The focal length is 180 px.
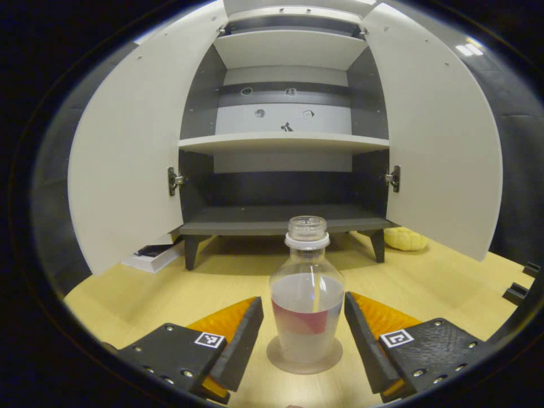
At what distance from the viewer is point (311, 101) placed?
54.9 cm

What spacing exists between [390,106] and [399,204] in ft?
0.838

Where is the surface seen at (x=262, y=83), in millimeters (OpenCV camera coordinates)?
(-57, -510, 535)

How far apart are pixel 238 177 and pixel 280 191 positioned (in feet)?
0.482

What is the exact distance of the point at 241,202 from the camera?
58.9 centimetres

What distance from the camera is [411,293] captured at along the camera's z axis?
235mm

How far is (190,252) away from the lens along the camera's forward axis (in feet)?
1.237

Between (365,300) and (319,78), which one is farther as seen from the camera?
(319,78)

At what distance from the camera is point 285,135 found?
1.024ft

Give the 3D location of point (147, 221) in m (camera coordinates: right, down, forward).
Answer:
(-0.206, 0.030, 0.246)

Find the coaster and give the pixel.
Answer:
(304, 367)

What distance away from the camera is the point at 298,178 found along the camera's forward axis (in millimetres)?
574

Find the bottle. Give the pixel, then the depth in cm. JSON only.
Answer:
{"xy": [306, 300], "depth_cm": 9.2}

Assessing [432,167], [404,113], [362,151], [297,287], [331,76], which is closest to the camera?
[297,287]

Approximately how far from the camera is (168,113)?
273 mm

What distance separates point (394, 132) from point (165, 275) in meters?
0.644

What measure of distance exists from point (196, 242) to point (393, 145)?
19.40 inches

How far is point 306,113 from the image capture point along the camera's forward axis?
21.97 inches

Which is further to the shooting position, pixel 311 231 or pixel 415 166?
pixel 415 166
